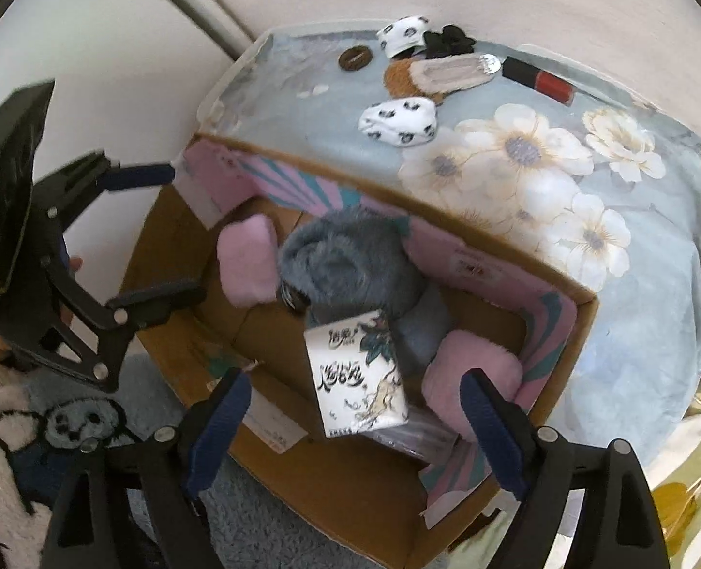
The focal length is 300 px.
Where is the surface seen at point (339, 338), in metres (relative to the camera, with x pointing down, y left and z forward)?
(0.028, 0.006, 0.154)

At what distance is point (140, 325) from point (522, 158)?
301mm

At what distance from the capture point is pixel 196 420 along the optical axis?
7.3cm

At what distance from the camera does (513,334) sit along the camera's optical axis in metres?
0.185

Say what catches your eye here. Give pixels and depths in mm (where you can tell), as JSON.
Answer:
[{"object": "printed tissue pack", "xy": [358, 379], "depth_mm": 147}, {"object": "blue rug", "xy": [87, 427]}]

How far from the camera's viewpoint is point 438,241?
0.455ft

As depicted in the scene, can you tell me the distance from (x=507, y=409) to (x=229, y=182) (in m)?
0.272

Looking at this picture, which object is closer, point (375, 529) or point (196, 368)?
point (375, 529)

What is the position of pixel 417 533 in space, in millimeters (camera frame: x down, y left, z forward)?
(131, -35, 113)

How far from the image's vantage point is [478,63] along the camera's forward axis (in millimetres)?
217

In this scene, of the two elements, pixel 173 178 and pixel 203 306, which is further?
pixel 203 306

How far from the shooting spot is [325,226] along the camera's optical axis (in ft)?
0.563

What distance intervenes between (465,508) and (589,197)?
24.0 centimetres

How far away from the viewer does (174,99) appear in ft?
1.029

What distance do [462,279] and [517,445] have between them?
0.385 ft

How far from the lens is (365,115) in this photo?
9.05 inches

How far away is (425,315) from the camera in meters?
0.170

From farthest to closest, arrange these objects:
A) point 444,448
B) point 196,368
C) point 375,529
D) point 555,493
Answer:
point 196,368 > point 444,448 > point 375,529 > point 555,493
